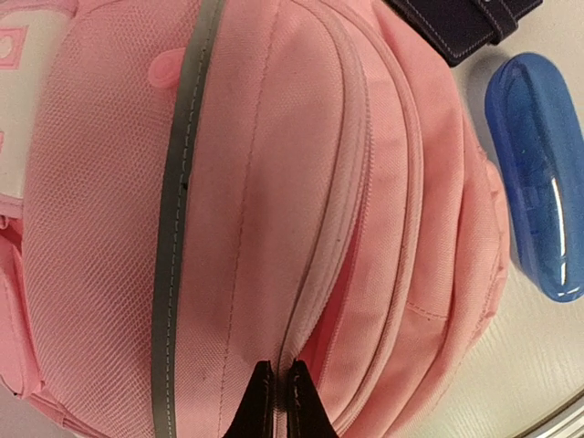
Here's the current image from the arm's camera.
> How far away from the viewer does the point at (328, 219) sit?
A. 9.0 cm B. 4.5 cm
A
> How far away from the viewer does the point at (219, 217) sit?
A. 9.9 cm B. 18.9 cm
A
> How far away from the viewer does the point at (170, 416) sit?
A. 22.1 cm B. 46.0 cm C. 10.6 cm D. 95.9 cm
C
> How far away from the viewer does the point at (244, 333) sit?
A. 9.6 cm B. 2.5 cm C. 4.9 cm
A
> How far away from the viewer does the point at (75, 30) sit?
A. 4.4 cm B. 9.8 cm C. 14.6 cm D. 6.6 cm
B
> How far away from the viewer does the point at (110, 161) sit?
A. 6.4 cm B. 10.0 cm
B
